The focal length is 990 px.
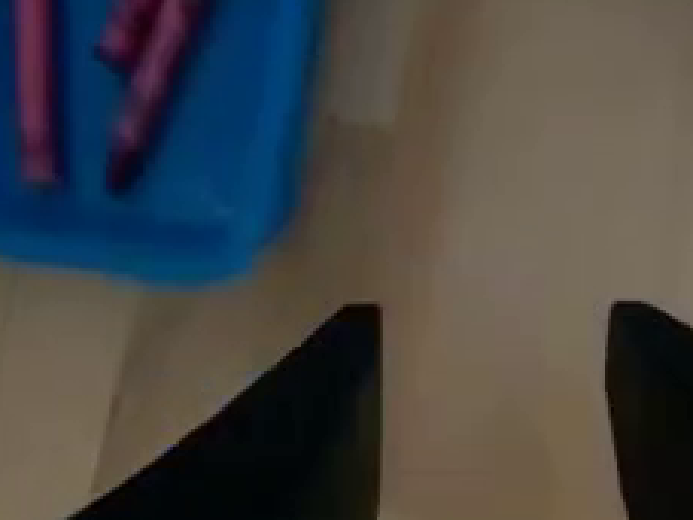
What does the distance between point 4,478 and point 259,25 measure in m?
0.110

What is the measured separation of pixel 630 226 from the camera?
0.645 feet

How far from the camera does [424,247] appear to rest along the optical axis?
0.205 m

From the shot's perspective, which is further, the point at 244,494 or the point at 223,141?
the point at 223,141

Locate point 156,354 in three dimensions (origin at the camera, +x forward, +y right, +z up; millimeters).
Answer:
(213, -39, -19)

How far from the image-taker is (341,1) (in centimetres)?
21.6

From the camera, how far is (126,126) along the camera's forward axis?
212 mm

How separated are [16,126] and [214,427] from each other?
16.5 centimetres

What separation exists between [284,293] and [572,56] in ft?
0.257

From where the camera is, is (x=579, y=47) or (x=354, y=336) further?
(x=579, y=47)

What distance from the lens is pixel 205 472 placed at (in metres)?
0.069

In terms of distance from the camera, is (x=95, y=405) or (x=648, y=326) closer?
(x=648, y=326)

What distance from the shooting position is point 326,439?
74mm

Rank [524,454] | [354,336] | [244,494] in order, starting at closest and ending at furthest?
1. [244,494]
2. [354,336]
3. [524,454]

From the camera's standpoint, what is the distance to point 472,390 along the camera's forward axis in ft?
0.652

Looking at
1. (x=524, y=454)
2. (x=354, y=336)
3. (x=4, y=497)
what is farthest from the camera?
(x=4, y=497)

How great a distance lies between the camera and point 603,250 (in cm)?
19.7

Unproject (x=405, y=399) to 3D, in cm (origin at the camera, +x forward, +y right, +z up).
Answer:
(20.1, 1.2, -2.8)

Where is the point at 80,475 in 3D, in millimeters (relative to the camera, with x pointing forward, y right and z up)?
(213, -55, -44)

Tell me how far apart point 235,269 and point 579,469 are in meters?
0.083

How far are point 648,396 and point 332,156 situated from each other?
0.424 feet

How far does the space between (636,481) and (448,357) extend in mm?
105

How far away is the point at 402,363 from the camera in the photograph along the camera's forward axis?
20.2 centimetres
